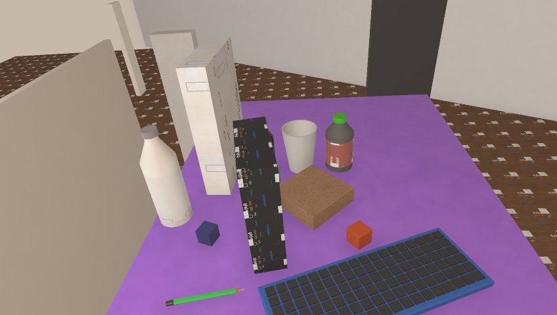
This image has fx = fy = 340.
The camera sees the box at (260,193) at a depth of 51 centimeters.
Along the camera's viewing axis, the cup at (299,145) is 79 centimeters out.
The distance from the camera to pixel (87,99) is 103 centimeters.
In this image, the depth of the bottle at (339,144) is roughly 80 centimeters.
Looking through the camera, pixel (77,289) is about 97 centimeters away.
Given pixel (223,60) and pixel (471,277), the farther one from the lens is pixel (223,60).
